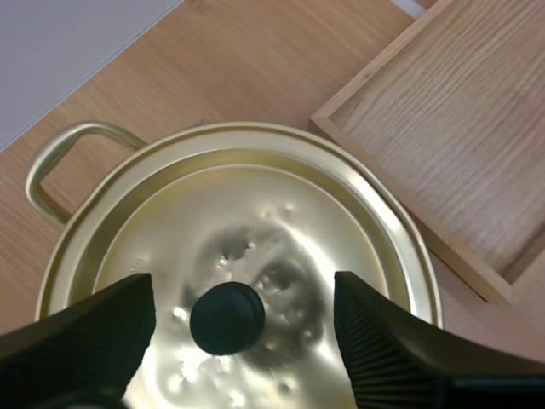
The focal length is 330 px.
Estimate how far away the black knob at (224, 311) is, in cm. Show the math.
Real size ≈ 2.4 cm
Opposite edges: (218, 284), (235, 352)
Size in pixels = √((235 − 218)² + (352 − 284)²) = 70 px
Depth = focal length × real size / size in pixels = 330 × 2.4 / 70 = 11.3 cm
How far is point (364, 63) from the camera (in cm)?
24.3
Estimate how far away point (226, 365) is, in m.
0.134
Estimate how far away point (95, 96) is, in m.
0.245
